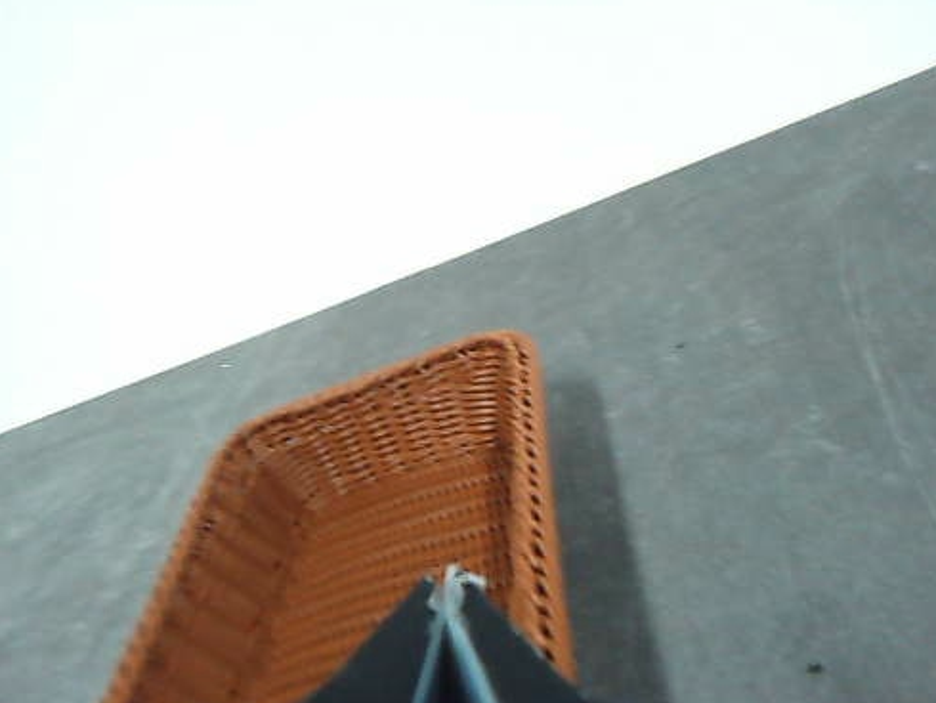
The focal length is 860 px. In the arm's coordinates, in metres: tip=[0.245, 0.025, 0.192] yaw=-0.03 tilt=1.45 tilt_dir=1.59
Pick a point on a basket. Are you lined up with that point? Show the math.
Basket: pixel (342, 530)
Spot straight below the gripper: below the image
Offset right in the image ≈ -0.127 m
Offset up in the image ≈ 0.288 m
Image right, in the arm's axes = (cos(yaw), sin(yaw)) = (cos(-0.03), sin(-0.03)) = (1.000, -0.030)
Image up, in the arm's axes = (-sin(yaw), cos(yaw)) = (0.030, 1.000)
Move = offset right × image right + offset up × image up = -0.127 × (1.000, -0.030) + 0.288 × (0.030, 1.000) = (-0.118, 0.292) m
Goal = tip + move = (0.245, 0.025) + (-0.118, 0.292) = (0.127, 0.317) m
Distance to move = √((-0.118)² + 0.292²) = 0.315 m
Lined up (within 0.02 m)? 0.315 ≥ 0.02, so no
